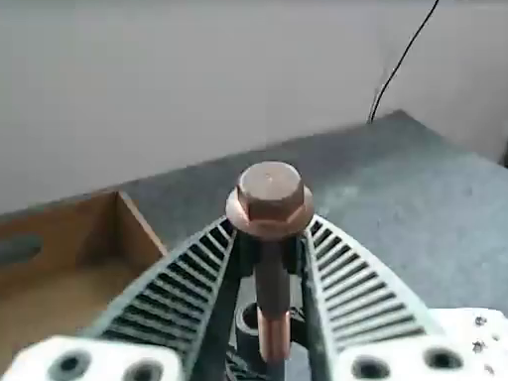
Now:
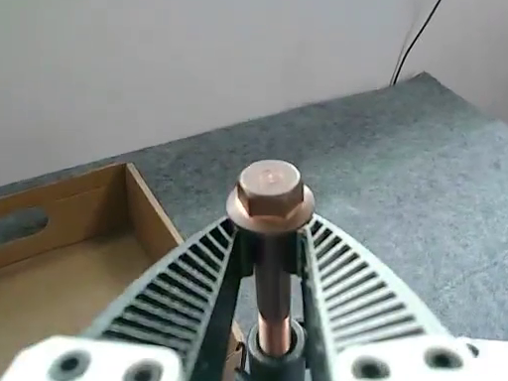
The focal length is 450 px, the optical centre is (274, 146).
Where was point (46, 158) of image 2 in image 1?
[40, 190]
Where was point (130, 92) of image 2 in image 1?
[122, 127]
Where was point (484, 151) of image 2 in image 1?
[457, 179]
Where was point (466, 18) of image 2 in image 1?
[435, 59]
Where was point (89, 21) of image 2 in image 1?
[87, 60]
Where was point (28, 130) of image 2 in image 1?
[25, 162]
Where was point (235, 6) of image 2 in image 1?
[221, 48]
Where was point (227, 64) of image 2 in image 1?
[214, 101]
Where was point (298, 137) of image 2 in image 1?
hidden
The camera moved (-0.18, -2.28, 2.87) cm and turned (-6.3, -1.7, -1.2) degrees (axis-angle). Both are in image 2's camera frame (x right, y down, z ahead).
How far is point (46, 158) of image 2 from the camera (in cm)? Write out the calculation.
In image 1: (40, 190)
Lens distortion: small
With the camera's turn undone = (40, 190) rotated by (6.3, 1.7, 1.2) degrees = (57, 135)
Disparity in y = 135 - 158 = -23 px
Pixels from centre = 135 - 146 = -11 px
Depth = (focal length · move down - pixels from centre · move ahead) / disparity = (450 · (-2.28) - (-11) · 2.87) / (-23) = (-1026 - (-31.57)) / (-23) = -994.43 / (-23) = 43.2 cm
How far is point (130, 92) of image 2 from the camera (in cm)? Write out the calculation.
In image 1: (122, 127)
Lens distortion: small
With the camera's turn undone = (122, 127) rotated by (6.3, 1.7, 1.2) degrees = (136, 74)
Disparity in y = 74 - 92 = -18 px
Pixels from centre = 74 - 146 = -72 px
Depth = (focal length · move down - pixels from centre · move ahead) / disparity = (450 · (-2.28) - (-72) · 2.87) / (-18) = (-1026 - (-206.64)) / (-18) = -819.36 / (-18) = 45.5 cm
